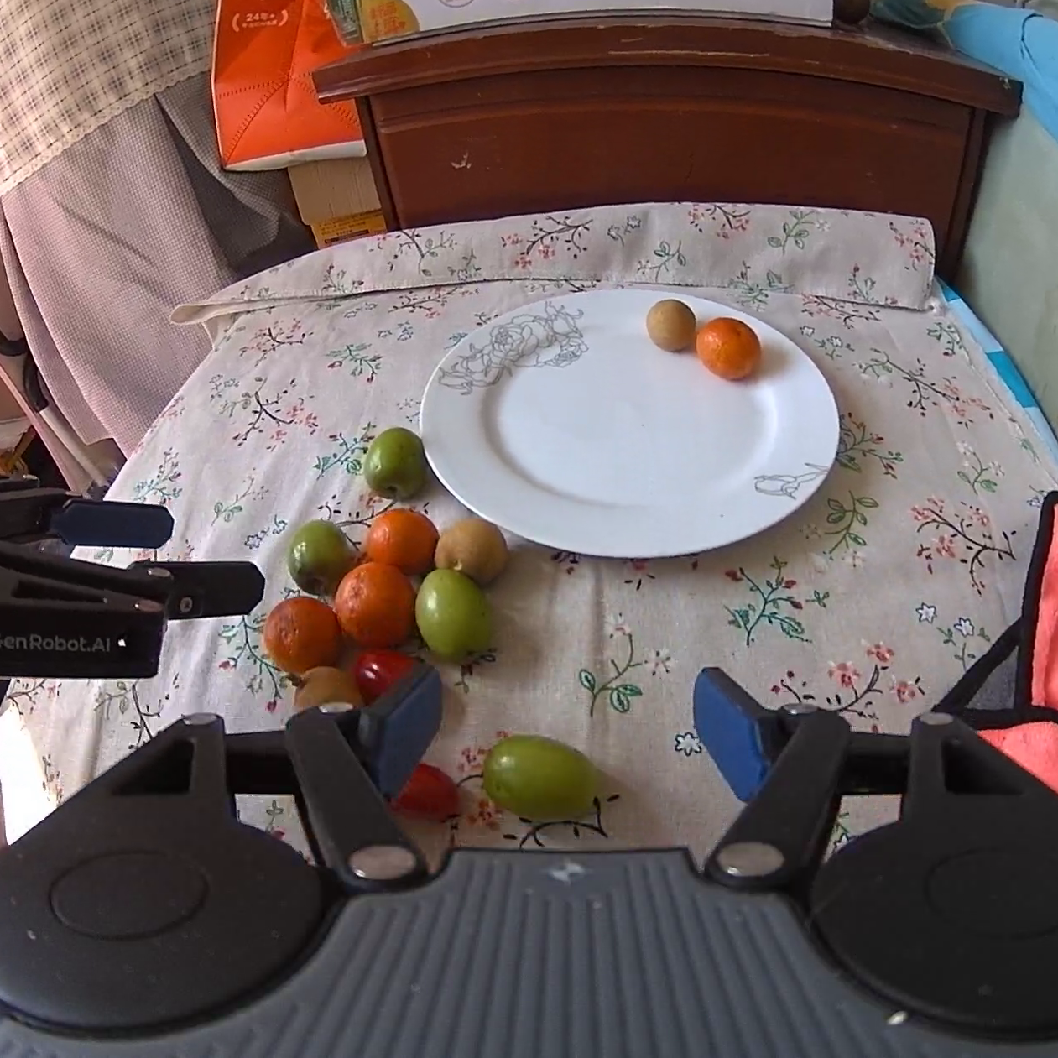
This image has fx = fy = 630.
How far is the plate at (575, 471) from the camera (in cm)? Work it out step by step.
Real size ≈ 20.0 cm
Edges: (419, 422), (839, 422)
Apparent size = 839 - 419 = 420 px
Depth = focal length · real size / apparent size = 630 · 20.0 / 420 = 30.0 cm
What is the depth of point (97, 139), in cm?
37.1
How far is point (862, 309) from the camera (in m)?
0.37
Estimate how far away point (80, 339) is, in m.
0.50
